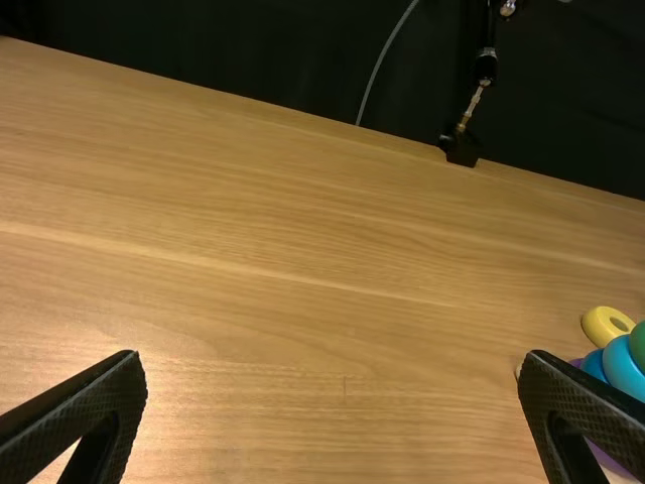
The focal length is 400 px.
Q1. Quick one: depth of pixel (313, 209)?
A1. Pixel (313, 209) sits about 0.398 m away.

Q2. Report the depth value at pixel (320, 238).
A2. Approximately 0.364 m.

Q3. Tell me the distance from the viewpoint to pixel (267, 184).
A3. Approximately 0.410 m.

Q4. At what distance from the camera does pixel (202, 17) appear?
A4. The camera is 0.575 m from pixel (202, 17).

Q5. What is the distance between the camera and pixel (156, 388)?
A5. Around 0.219 m.

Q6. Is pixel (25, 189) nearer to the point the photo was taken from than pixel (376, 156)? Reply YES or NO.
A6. YES

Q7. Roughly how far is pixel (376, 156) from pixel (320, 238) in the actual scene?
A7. Around 0.215 m, point to point.

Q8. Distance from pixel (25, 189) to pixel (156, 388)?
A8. Looks like 0.211 m.

